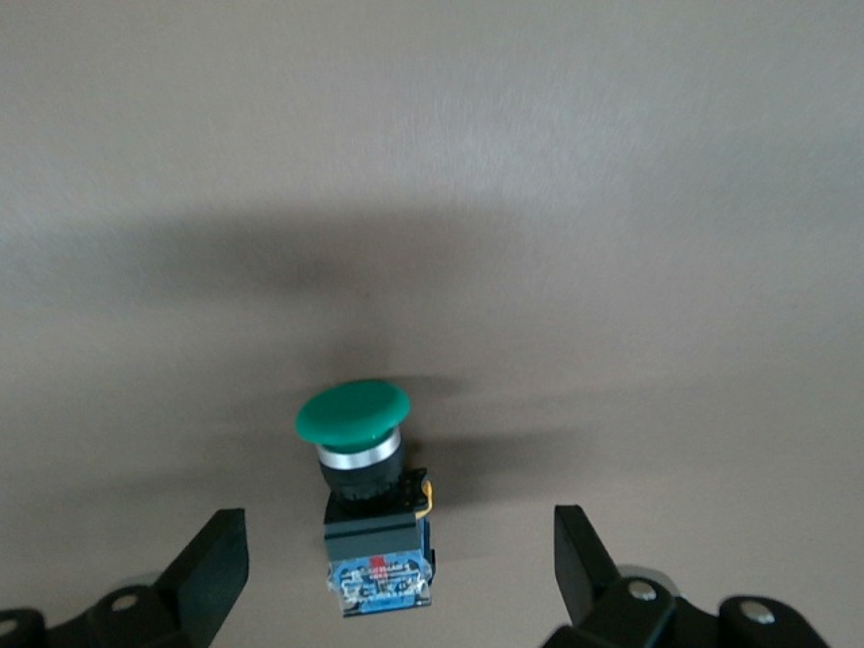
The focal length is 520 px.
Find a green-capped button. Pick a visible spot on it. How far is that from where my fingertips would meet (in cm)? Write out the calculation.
Where the fingertips would meet: pixel (400, 516), depth ≈ 16.4 cm
Green-capped button: pixel (348, 417), depth ≈ 17.1 cm
Forward = object depth − fingertip depth = 17.1 − 16.4 = 0.7 cm
Right of the fingertips ≈ -1.7 cm
Down from the fingertips ≈ -3.0 cm
Distance = √(forward² + right² + down²) = √(0.7² + (-1.7)² + (-3.0)²) = 3.5 cm
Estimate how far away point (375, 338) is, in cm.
18.8
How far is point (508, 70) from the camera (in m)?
0.167
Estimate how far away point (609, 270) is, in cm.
18.3
